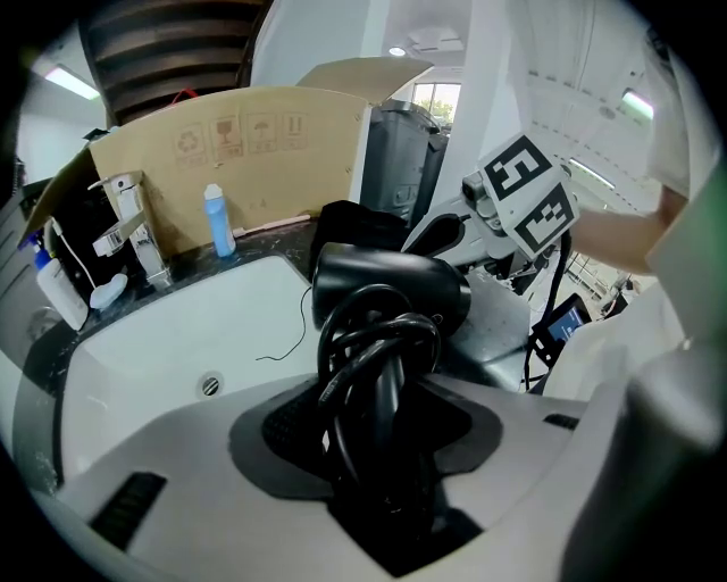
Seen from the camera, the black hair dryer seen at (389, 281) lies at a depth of 12.1 cm.
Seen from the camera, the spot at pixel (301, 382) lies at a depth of 9.2 cm.
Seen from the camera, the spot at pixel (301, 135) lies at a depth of 24.5 cm.
